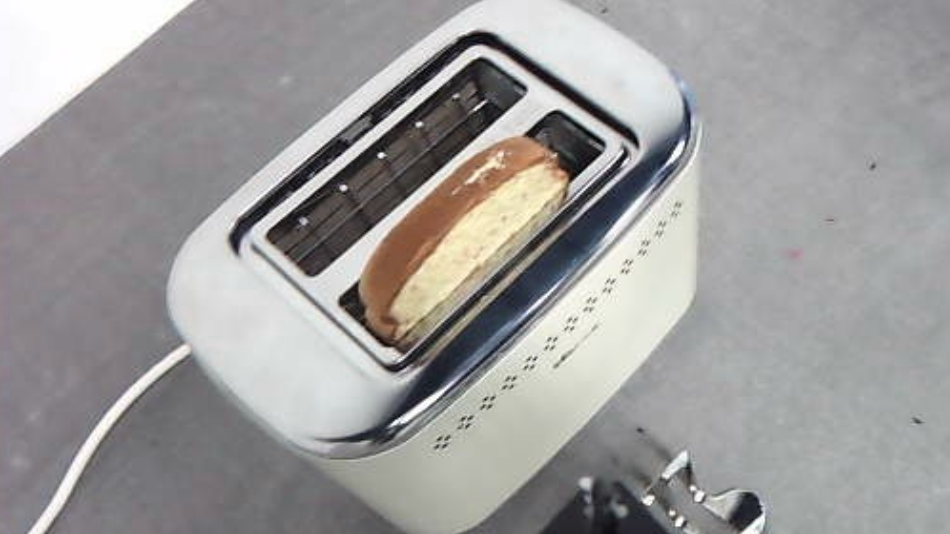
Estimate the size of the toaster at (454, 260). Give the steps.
Real size ≈ 24.8 cm
Endpoints: (278, 437), (655, 60)
Size in pixels = √((655 − 278)² + (437 − 60)²) = 533 px
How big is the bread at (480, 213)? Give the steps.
Real size ≈ 10.4 cm
Endpoints: (366, 318), (549, 151)
Size in pixels = √((549 − 366)² + (318 − 151)²) = 248 px
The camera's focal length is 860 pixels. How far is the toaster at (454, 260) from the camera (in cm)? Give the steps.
Depth = focal length × real size / size in pixels = 860 × 24.8 / 533 = 40.0 cm
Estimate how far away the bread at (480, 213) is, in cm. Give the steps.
Depth = focal length × real size / size in pixels = 860 × 10.4 / 248 = 36.1 cm
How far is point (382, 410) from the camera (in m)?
0.361
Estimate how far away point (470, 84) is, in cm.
44.4
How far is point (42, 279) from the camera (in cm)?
62.7
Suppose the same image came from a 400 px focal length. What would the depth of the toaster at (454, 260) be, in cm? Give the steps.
Depth = focal length × real size / size in pixels = 400 × 24.8 / 533 = 18.6 cm
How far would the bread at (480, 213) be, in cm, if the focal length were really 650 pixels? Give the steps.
Depth = focal length × real size / size in pixels = 650 × 10.4 / 248 = 27.3 cm
